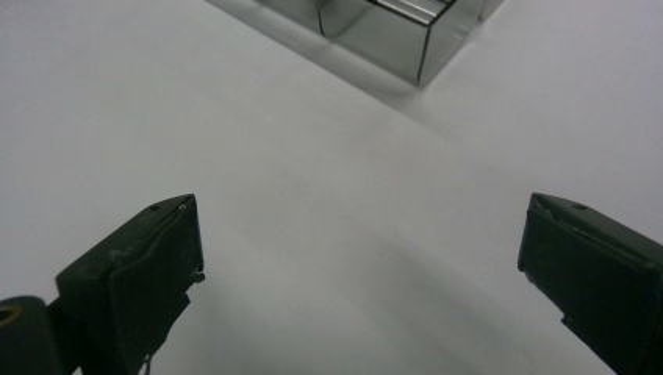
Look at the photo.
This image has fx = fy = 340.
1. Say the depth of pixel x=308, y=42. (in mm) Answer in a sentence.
Relative to the camera, pixel x=308, y=42 sits at a depth of 200 millimeters.
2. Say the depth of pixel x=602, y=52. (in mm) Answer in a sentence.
Relative to the camera, pixel x=602, y=52 sits at a depth of 183 millimeters.
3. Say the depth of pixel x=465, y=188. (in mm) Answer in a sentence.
Relative to the camera, pixel x=465, y=188 sits at a depth of 153 millimeters.
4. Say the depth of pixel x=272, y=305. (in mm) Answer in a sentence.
Relative to the camera, pixel x=272, y=305 sits at a depth of 139 millimeters.
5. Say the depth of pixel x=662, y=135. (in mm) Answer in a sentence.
Relative to the camera, pixel x=662, y=135 sits at a depth of 157 millimeters.
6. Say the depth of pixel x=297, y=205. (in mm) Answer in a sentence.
Relative to the camera, pixel x=297, y=205 sits at a depth of 156 millimeters.
